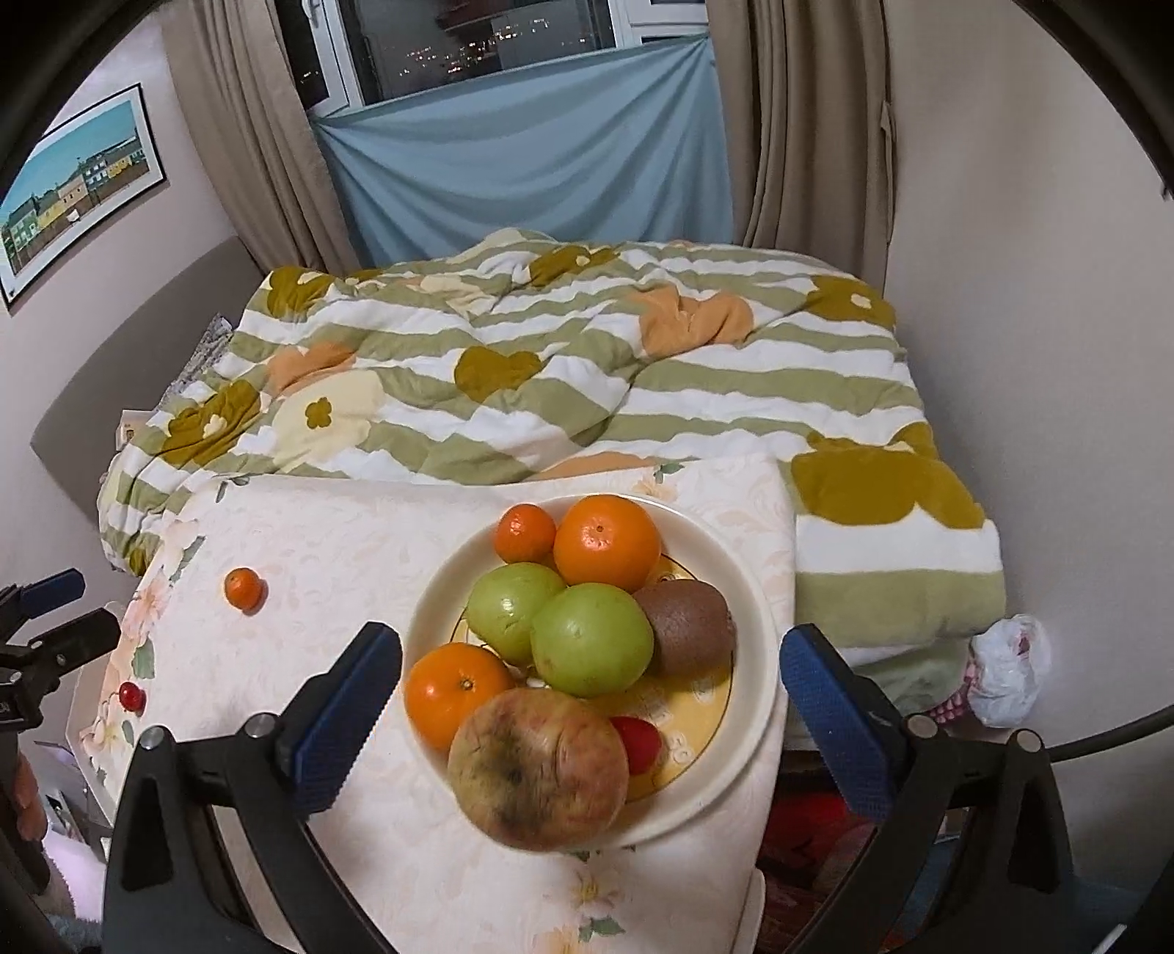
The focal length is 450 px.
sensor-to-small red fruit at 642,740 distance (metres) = 0.19
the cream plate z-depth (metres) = 0.25
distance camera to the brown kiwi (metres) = 0.20
